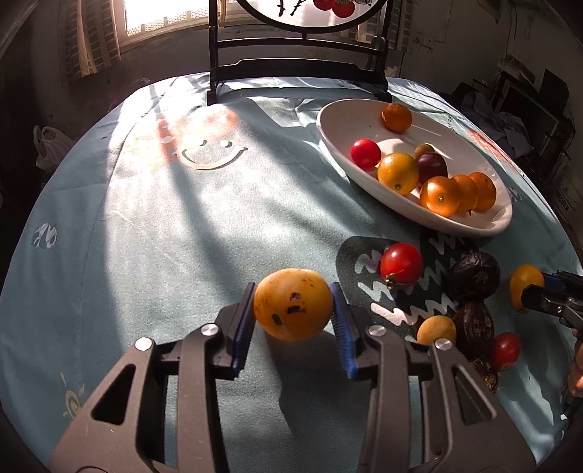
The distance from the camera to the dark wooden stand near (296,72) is 36.5cm.
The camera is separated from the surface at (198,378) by 5.4cm.
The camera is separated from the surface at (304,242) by 16.3cm.
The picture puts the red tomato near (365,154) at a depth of 19.7cm.
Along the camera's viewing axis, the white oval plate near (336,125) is 24.1cm out.
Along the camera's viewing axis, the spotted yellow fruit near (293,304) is 9.6cm out.
